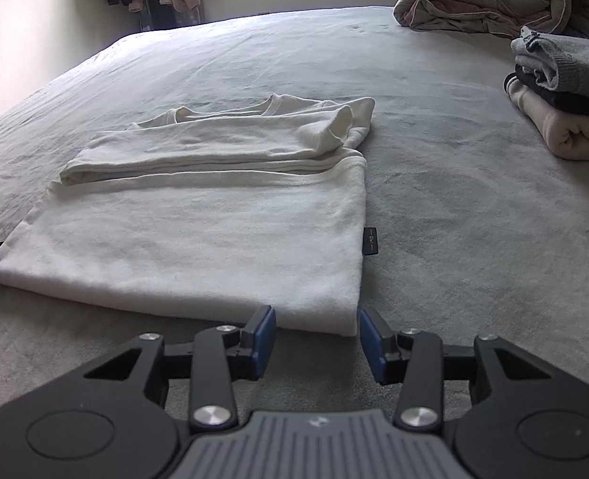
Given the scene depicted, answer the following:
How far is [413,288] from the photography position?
7.92 inches

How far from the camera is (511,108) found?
0.365 meters

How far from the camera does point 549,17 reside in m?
0.589

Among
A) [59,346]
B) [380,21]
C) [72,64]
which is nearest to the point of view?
[59,346]

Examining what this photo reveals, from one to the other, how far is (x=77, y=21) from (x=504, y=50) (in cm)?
254.1

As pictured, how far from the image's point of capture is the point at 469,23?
70.8cm

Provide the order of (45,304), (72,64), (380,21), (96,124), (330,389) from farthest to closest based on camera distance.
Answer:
(72,64)
(380,21)
(96,124)
(45,304)
(330,389)

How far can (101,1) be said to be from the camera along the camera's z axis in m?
1.875

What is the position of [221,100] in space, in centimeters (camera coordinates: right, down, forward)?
(-11.2, -20.9, 49.8)

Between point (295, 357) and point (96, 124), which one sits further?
point (96, 124)

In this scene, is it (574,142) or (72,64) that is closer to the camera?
(574,142)

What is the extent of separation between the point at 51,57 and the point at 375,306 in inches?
98.29

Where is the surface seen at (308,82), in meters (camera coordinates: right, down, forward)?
(0.020, -0.239, 0.502)

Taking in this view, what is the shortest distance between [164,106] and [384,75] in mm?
355

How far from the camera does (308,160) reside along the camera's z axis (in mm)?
310

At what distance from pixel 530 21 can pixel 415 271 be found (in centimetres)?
89.6

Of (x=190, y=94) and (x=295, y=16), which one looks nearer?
(x=190, y=94)

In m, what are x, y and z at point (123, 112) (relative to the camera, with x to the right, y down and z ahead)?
(-0.313, -0.225, 0.556)

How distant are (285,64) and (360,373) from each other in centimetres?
58.9

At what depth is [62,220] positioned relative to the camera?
0.304 m

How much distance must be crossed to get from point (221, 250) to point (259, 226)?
0.111 feet

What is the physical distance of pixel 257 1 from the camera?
7.070 ft

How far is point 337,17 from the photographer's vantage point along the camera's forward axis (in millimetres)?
1011
